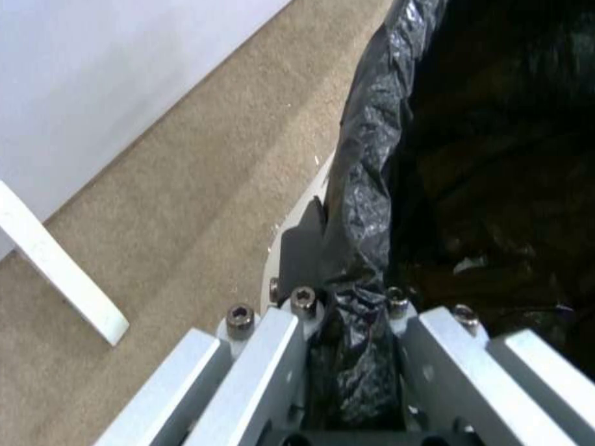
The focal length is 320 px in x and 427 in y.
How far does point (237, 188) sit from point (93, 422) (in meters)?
0.27

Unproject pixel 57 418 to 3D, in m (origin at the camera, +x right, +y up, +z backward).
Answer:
(-0.246, -0.151, -0.323)

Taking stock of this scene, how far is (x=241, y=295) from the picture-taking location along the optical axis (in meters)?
0.42

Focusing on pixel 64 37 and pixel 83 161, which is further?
pixel 83 161

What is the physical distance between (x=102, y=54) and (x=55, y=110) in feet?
0.20

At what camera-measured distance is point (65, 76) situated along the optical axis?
287mm

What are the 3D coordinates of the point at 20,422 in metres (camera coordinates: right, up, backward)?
(-0.275, -0.149, -0.313)

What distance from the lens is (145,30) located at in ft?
1.11

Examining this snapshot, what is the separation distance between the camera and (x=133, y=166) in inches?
17.13

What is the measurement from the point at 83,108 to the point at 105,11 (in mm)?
81

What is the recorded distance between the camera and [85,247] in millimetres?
384

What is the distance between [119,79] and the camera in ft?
1.14

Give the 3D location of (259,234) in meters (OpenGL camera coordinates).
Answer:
(-0.055, -0.012, -0.461)

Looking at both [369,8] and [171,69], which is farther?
[369,8]

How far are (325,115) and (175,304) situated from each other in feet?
1.17

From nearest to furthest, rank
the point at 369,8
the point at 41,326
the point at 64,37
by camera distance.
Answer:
1. the point at 64,37
2. the point at 41,326
3. the point at 369,8

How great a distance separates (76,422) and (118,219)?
7.01 inches

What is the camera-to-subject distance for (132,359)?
1.185ft

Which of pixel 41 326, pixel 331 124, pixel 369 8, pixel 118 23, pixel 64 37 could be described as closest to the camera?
pixel 64 37

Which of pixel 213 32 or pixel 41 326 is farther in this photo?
pixel 213 32

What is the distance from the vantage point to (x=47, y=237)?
0.31 m

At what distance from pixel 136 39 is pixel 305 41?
0.37 metres

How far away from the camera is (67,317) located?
35.5cm
